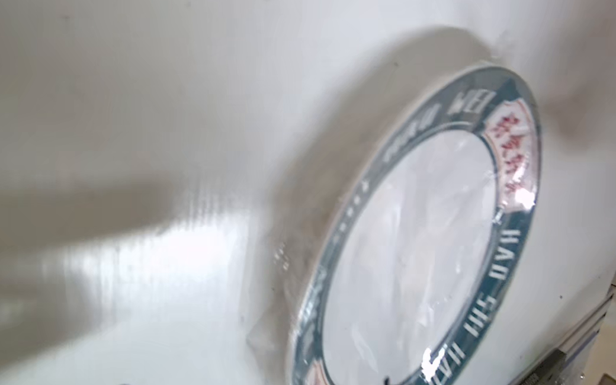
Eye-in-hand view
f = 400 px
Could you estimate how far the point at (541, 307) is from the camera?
It's about 402 mm away.

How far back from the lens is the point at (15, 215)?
Estimated at 82 mm.

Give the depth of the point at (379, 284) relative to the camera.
Its depth is about 188 mm.

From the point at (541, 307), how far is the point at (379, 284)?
It comes to 288 mm.

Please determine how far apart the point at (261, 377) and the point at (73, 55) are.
Estimated: 126 mm.

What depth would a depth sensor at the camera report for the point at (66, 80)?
Close to 79 mm.

